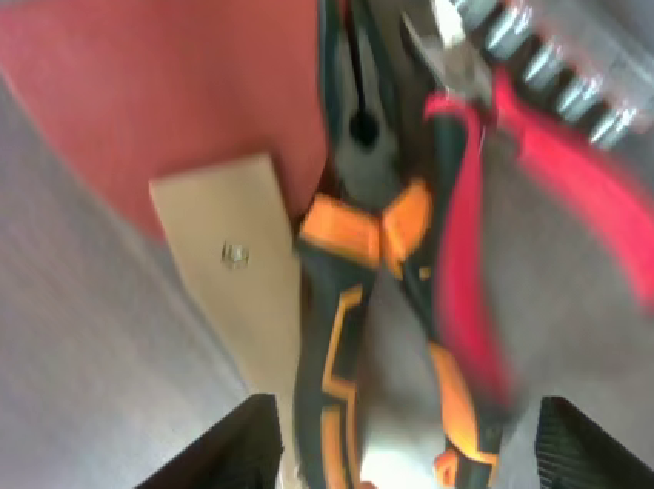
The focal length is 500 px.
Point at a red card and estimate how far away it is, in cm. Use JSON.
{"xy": [145, 100], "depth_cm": 13.6}
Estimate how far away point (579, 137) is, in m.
0.14
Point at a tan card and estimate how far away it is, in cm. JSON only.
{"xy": [245, 254], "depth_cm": 13.9}
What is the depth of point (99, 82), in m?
0.14
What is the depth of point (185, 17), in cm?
13.5
